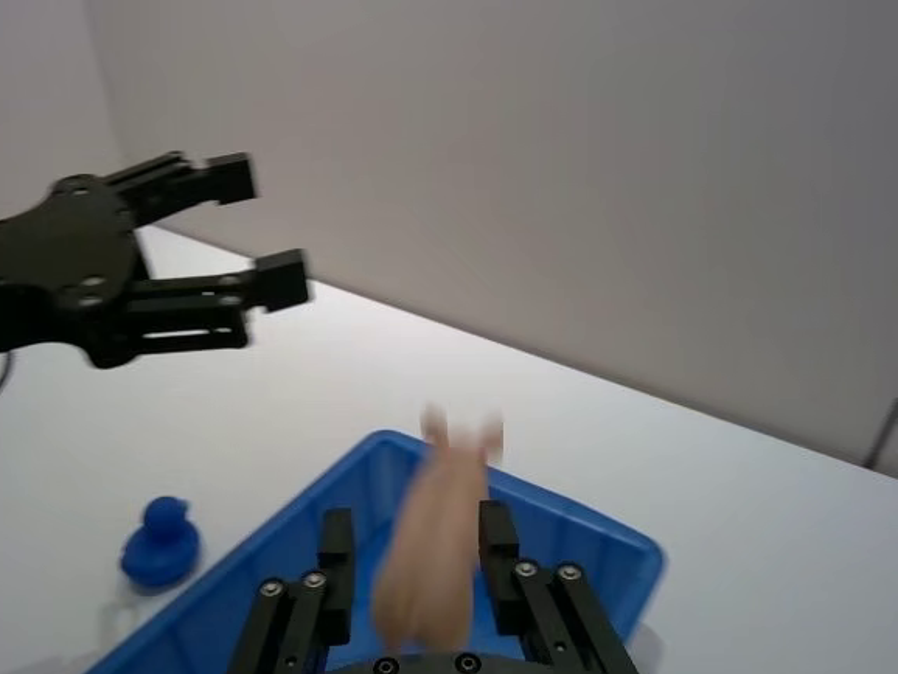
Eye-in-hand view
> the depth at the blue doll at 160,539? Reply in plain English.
The blue doll at 160,539 is at a depth of 371 millimeters.
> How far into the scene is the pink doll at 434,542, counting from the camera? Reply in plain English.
The range from the camera to the pink doll at 434,542 is 164 millimeters.
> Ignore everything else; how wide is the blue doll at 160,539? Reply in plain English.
The true width of the blue doll at 160,539 is 44 millimeters.
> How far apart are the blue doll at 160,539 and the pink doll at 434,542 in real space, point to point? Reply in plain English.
The Euclidean distance from the blue doll at 160,539 to the pink doll at 434,542 measures 264 millimeters.
